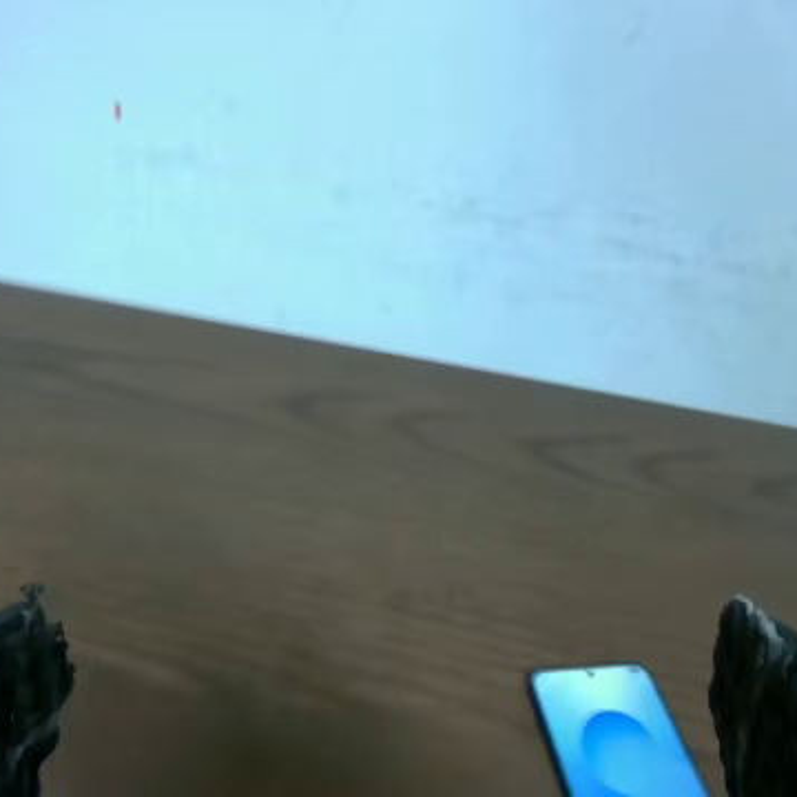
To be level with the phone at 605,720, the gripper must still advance 195mm.
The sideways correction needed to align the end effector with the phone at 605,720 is 110mm right.
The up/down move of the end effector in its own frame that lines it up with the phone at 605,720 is 248mm down.
